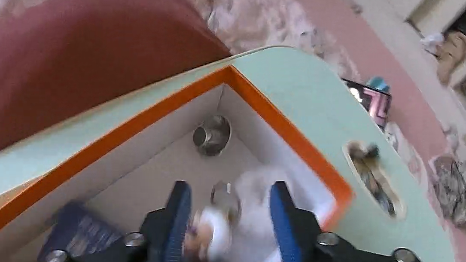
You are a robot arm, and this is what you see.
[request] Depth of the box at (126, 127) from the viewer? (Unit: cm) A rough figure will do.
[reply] 15 centimetres
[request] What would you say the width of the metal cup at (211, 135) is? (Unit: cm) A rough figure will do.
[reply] 4 centimetres
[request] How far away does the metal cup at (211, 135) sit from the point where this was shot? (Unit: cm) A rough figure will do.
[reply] 22 centimetres
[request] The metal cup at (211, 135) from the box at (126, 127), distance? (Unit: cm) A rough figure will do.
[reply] 8 centimetres
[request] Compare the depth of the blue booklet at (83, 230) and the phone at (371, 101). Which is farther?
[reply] The phone
